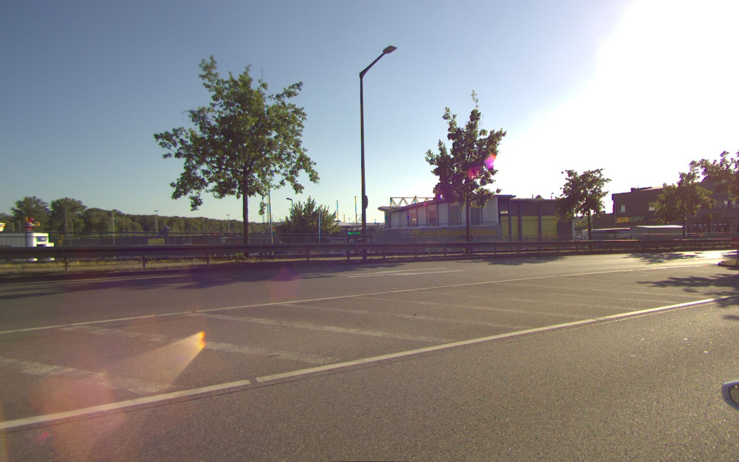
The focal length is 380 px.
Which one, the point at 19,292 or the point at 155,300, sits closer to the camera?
the point at 155,300

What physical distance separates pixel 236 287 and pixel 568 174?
2772 cm

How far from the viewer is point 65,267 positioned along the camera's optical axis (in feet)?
37.5

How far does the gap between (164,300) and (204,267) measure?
5.76 meters

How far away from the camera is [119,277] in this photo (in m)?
10.6

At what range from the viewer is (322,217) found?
130 feet

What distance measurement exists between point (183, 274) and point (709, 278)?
1692 cm

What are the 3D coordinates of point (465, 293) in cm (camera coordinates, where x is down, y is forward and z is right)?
(140, 875, 223)

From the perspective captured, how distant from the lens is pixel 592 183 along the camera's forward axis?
28.5m

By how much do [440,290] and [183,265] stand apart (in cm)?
859

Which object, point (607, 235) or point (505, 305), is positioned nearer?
point (505, 305)

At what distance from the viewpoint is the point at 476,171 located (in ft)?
71.2

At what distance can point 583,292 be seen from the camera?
9.02 metres

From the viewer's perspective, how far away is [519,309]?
7207 millimetres

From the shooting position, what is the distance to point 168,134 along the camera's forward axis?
1430 centimetres

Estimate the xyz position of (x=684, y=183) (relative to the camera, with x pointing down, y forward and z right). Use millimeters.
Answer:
(-3931, 32708, 27302)

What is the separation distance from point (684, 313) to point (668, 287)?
152 inches

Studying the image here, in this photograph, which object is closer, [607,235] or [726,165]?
[726,165]

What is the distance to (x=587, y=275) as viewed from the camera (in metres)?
12.7

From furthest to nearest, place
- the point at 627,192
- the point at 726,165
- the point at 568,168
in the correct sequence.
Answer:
the point at 627,192 → the point at 568,168 → the point at 726,165

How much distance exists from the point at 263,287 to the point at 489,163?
569 inches

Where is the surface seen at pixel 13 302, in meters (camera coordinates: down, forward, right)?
(1.31, 7.23, -6.75)

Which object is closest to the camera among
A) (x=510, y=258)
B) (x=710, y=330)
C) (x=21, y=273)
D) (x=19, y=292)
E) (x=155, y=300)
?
(x=710, y=330)
